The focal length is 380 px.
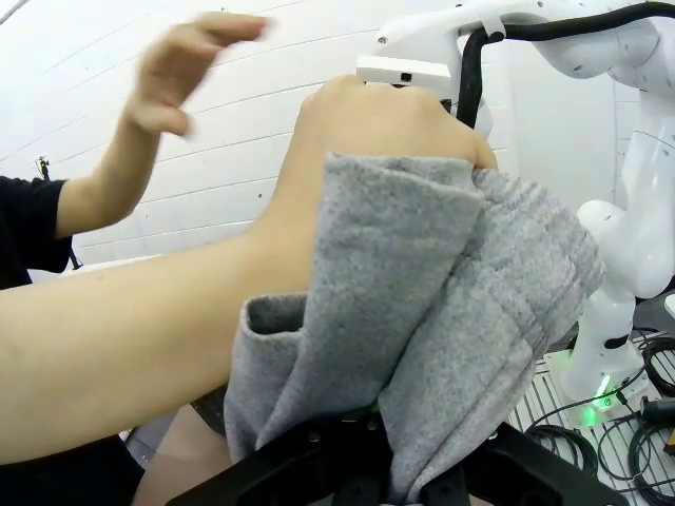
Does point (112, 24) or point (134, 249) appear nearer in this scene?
point (112, 24)

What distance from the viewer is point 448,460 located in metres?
0.08

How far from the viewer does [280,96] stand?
1.58m

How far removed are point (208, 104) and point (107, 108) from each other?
61.9cm

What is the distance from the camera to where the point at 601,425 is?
569 mm

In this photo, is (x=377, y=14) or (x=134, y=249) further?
(x=134, y=249)

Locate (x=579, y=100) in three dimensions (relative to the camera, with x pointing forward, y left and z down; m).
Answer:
(1.411, -1.129, -0.727)

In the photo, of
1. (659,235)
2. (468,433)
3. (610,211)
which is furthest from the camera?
(610,211)

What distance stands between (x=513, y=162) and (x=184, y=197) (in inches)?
62.63

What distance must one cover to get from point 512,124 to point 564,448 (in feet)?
4.57

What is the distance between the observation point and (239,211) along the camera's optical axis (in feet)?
5.86

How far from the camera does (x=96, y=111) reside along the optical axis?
1.66 meters

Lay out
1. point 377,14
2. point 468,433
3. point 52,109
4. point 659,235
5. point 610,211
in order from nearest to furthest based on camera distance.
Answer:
1. point 468,433
2. point 659,235
3. point 610,211
4. point 377,14
5. point 52,109

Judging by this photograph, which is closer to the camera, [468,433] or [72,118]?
[468,433]

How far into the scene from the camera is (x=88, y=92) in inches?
63.85

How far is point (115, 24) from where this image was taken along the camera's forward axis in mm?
1457

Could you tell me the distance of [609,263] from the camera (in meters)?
0.52

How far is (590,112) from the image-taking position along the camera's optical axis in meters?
1.43

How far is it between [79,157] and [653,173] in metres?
2.41

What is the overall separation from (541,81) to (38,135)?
108.59 inches

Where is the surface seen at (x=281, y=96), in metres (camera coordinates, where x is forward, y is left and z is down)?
(1.578, 0.244, -0.713)

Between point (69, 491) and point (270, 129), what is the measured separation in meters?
1.56

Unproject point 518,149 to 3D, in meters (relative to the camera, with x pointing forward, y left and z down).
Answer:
(1.551, -0.827, -0.492)
